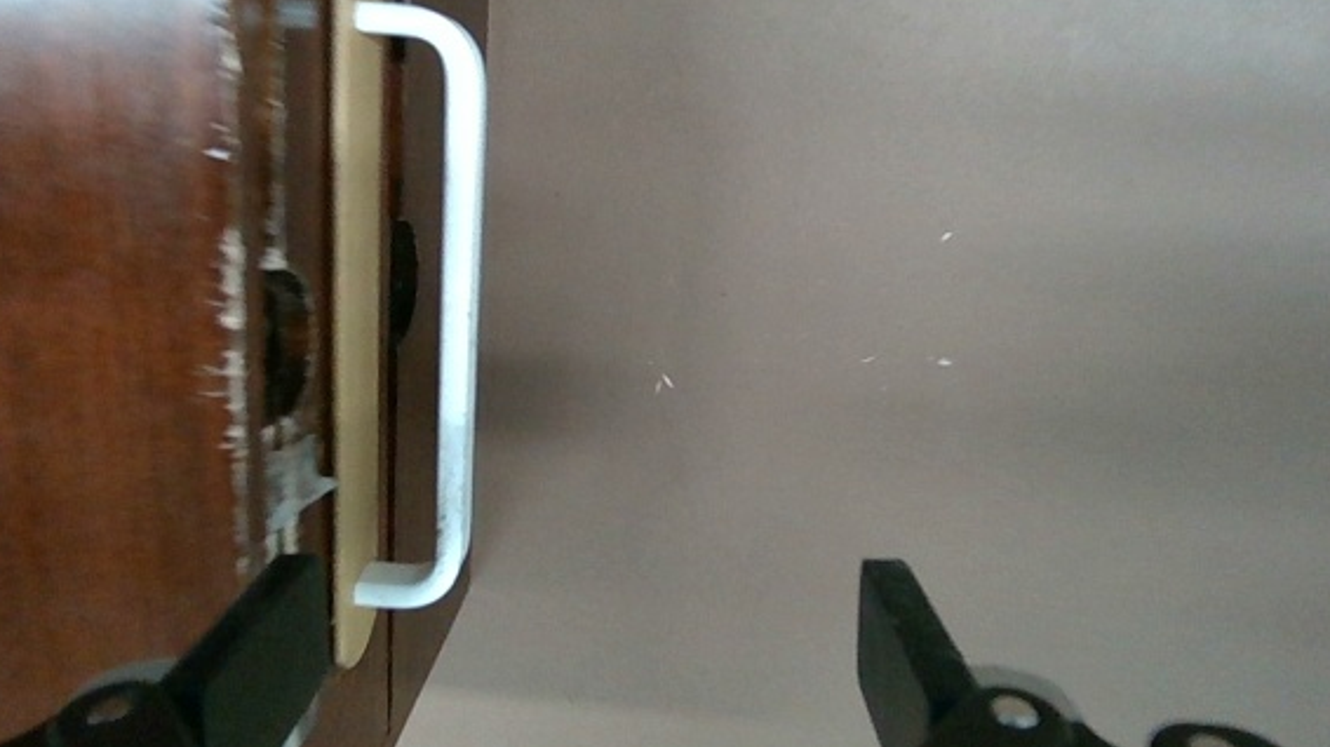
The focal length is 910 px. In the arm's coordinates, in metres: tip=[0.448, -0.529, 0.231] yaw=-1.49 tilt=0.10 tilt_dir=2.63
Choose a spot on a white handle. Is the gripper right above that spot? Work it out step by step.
White handle: at (388, 583)
Going straight down, the gripper lands at: (657, 312)
Gap right in the picture ≈ -0.069 m
Gap up in the picture ≈ -0.042 m
Picture right, in the arm's axes = (cos(yaw), sin(yaw)) = (cos(-1.49), sin(-1.49)) = (0.081, -0.997)
Picture up, in the arm's axes = (-sin(yaw), cos(yaw)) = (0.997, 0.081)
Move = gap right × picture right + gap up × picture up = -0.069 × (0.081, -0.997) + (-0.042) × (0.997, 0.081) = (-0.047, 0.065) m
Goal = tip + move = (0.448, -0.529) + (-0.047, 0.065) = (0.401, -0.464) m
Length of the move = √((-0.047)² + 0.065²) = 0.080 m
Lined up (within 0.02 m)? 0.080 ≥ 0.02, so no
